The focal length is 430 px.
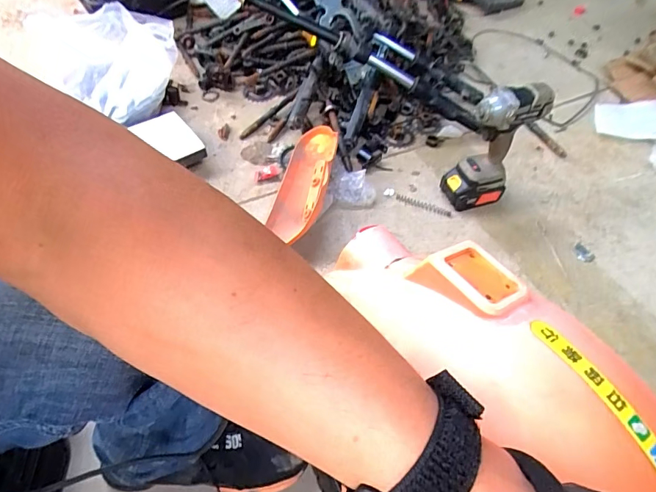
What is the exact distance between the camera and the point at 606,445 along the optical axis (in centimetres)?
23.7

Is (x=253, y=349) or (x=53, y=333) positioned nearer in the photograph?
(x=253, y=349)

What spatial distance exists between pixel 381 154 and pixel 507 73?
0.526 meters

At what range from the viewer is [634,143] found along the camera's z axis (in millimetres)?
1048

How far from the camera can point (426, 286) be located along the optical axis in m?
0.318

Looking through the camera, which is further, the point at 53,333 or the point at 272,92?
the point at 272,92

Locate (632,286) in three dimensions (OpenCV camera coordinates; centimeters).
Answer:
(56.6, 7.5, 80.8)

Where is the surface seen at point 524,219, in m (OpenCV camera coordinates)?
(0.404, -0.055, 0.890)

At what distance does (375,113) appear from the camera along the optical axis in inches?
39.21

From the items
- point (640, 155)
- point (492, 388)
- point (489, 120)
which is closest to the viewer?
point (492, 388)

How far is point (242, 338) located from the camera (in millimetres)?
150

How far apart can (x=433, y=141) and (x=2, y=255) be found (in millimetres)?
964

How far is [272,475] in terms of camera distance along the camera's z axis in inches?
21.01

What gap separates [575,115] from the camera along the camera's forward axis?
3.595 ft

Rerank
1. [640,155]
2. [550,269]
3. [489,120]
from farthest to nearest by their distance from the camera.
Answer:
1. [640,155]
2. [550,269]
3. [489,120]

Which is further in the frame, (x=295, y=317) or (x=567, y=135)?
(x=567, y=135)

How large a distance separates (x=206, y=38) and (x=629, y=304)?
1.235 m

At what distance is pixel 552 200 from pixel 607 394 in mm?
751

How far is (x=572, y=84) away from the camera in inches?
46.71

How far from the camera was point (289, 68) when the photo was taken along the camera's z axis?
1.108 meters

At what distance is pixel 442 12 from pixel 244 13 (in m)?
0.585

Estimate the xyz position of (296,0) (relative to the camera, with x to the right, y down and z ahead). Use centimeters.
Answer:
(-9.0, -69.2, 120.0)

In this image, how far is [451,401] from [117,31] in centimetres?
119.1
